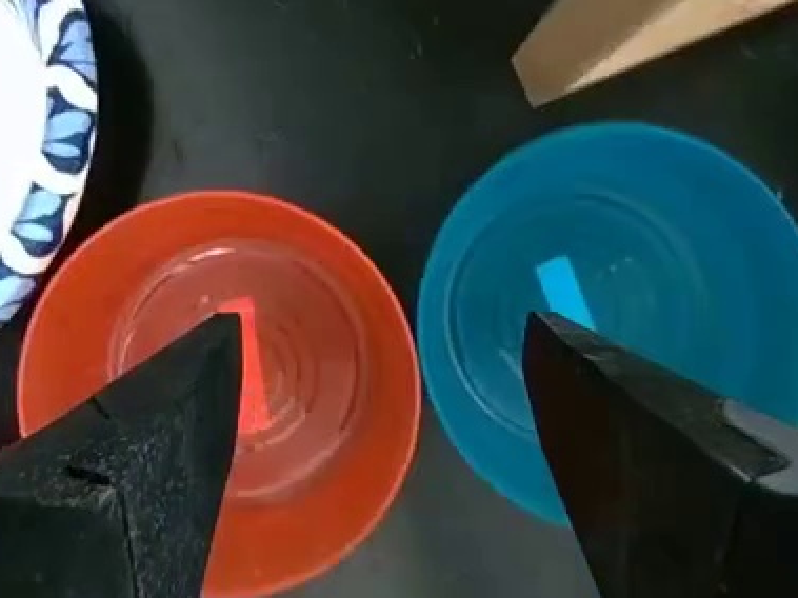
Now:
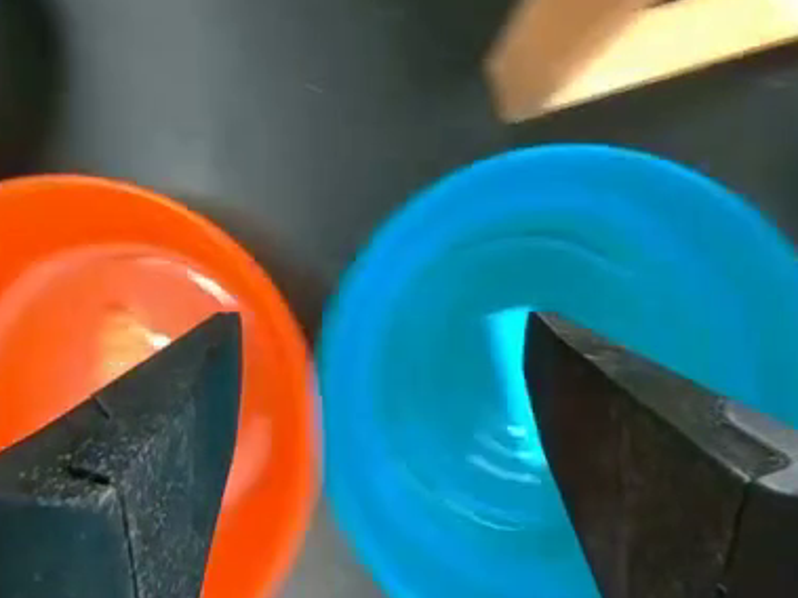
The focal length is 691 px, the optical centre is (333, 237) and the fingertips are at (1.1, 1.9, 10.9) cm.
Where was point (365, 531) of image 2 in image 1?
[469, 447]
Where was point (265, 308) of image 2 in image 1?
[360, 278]
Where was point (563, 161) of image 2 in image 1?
[589, 139]
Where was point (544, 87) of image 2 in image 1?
[570, 81]
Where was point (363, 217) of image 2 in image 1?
[427, 197]
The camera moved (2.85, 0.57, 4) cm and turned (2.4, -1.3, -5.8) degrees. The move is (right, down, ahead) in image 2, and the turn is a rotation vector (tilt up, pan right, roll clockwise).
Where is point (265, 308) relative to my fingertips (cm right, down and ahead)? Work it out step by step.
Same point in image 1: (360, 278)
Lens distortion: small
With the camera's turn undone = (360, 278) rotated by (-2.4, 1.3, 5.8) degrees = (370, 310)
Disparity in x = 370 − 265 = 105 px
Pixels from centre = 370 − 333 = 37 px
Depth = (focal length × move right − pixels from centre × move ahead) ÷ disparity = (691 × 2.85 − 37 × 4) ÷ 105 = (1969.35 − 148) ÷ 105 = 1821.35 ÷ 105 = 17.3 cm
Right of the camera = (x − centre x) × depth ÷ focal length = (265 − 333) × 17.3 ÷ 691 = -1.7 cm
Down from the camera = (y − centre y) × depth ÷ focal length = (308 − 237) × 17.3 ÷ 691 = 1.8 cm
From the fingertips = (right, down, depth) − fingertips = (-1.7, 1.8, 17.3) − (1.1, 1.9, 10.9) = (-2.8, -0.1, 6.4) cm
Is that point where the fingertips would close? no
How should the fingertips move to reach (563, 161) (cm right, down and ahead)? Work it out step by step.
Same point in image 1: (589, 139)
Lens distortion: small
With the camera's turn undone = (589, 139) rotated by (-2.4, 1.3, 5.8) degrees = (613, 195)
Disparity in x = 613 − 563 = 50 px
Pixels from centre = 613 − 333 = 280 px
Depth = (focal length × move right − pixels from centre × move ahead) ÷ disparity = (691 × 2.85 − 280 × 4) ÷ 50 = (1969.35 − 1120) ÷ 50 = 849.35 ÷ 50 = 17.0 cm
Right of the camera = (x − centre x) × depth ÷ focal length = (563 − 333) × 17.0 ÷ 691 = 5.7 cm
Down from the camera = (y − centre y) × depth ÷ focal length = (161 − 237) × 17.0 ÷ 691 = -1.9 cm
From the fingertips = (right, down, depth) − fingertips = (5.7, -1.9, 17.0) − (1.1, 1.9, 10.9) = (4.6, -3.8, 6.1) cm
Is that point where the fingertips would close? no
